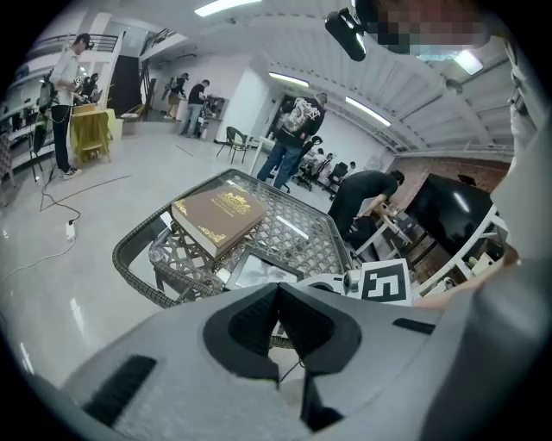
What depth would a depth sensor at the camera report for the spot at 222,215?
27.5 cm

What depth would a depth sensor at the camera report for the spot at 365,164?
376.9 cm

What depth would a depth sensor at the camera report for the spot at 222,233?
23.8 cm

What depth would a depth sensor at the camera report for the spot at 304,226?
52.1 cm

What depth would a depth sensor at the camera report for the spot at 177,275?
18.8 cm

